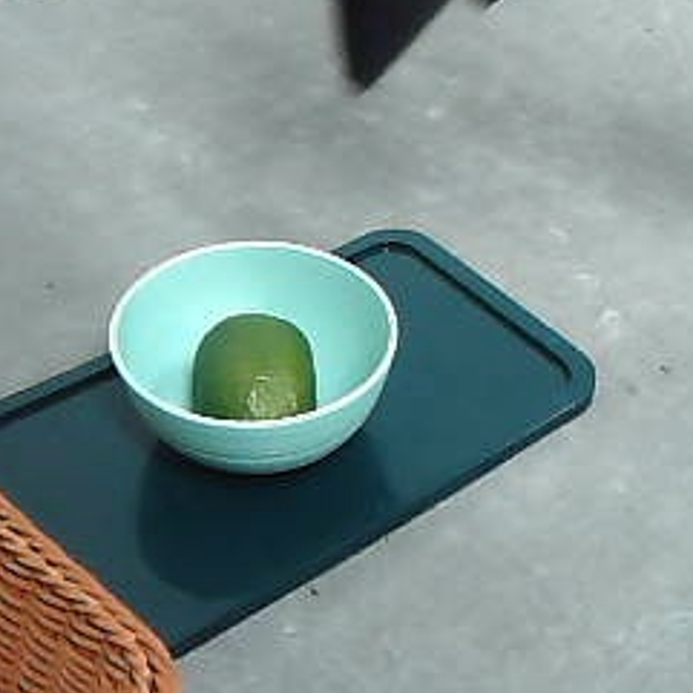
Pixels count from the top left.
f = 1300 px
1. Determine the physical width of the olive-green avocado.
A) 1.1 cm B) 0.5 cm C) 5.0 cm D) 2.3 cm
C
2. Compute the depth of the teal bowl in camera coordinates.
A) 31.0 cm B) 57.8 cm
B
3. From where this photo was taken, how far away is the olive-green avocado?
A) 55.2 cm B) 34.8 cm
A
4. Measure the dark tray at pixel (464, 395) to the olive-green avocado at pixel (251, 366), straight line.
A) 19.0 cm B) 10.7 cm
B
5. How far off is the dark tray from whoever took this picture?
A) 104.5 cm B) 60.9 cm
B
